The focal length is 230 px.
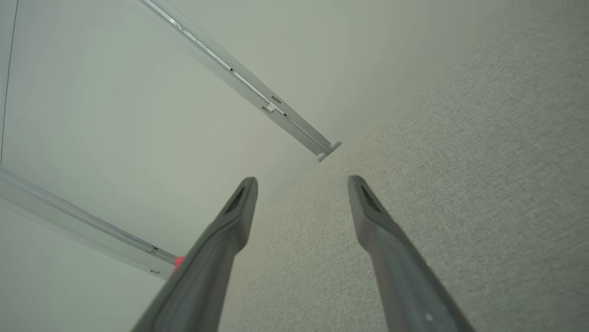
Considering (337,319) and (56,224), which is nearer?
(337,319)

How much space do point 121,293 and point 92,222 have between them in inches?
19.15

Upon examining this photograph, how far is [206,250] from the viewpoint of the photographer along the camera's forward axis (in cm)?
7.2

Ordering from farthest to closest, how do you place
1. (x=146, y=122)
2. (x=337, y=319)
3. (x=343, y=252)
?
(x=146, y=122)
(x=343, y=252)
(x=337, y=319)

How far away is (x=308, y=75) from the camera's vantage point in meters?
0.696

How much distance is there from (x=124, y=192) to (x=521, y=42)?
52.64 inches

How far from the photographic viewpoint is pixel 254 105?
763mm

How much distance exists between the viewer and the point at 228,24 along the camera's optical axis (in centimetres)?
63.6

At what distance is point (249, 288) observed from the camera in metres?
0.387

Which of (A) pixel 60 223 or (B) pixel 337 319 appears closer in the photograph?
(B) pixel 337 319

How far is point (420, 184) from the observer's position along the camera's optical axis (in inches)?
9.43

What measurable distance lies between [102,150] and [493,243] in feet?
3.964

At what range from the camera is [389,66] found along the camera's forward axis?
2.178ft

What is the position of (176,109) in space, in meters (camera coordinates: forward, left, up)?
(0.793, 0.418, 0.193)

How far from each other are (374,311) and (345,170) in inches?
8.29

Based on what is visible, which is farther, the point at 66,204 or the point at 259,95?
the point at 66,204

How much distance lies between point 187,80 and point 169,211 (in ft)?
2.131

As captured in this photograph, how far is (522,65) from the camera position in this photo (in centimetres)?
22.8

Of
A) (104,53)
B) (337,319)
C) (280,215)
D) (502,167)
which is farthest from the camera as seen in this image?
(104,53)

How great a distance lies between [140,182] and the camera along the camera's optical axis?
99.1 cm

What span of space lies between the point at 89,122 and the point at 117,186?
310 millimetres

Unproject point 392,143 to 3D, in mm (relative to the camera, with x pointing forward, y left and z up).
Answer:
(317, -137, 29)

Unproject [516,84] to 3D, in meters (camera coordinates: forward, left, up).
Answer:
(0.219, -0.224, 0.080)
